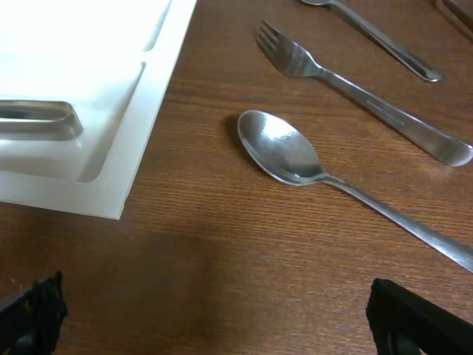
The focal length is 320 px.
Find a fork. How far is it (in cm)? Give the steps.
Position in the image: (289, 57)
Edges: (256, 36), (465, 163)
Apparent span = sqrt((465 - 256)**2 + (163 - 36)**2) = 245 px
True span ~ 19.5 cm
Depth = focal length * true span / apparent span = 320 * 19.5 / 245 = 25.5 cm
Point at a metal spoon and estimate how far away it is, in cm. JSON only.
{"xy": [416, 64], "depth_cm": 26.9}
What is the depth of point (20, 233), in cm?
20.2
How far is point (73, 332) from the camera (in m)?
0.172
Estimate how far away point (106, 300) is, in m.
0.180
